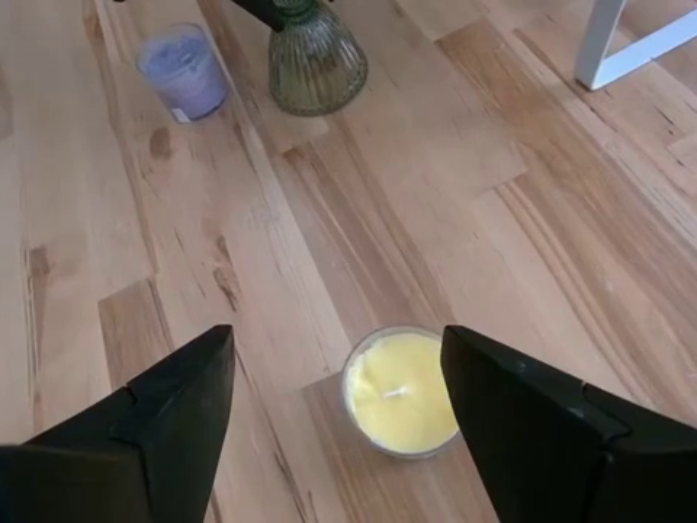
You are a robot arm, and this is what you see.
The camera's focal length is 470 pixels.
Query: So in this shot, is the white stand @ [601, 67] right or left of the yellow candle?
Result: right
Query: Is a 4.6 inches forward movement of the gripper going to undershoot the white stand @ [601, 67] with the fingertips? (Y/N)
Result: Y
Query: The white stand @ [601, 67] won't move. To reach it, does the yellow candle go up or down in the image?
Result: up
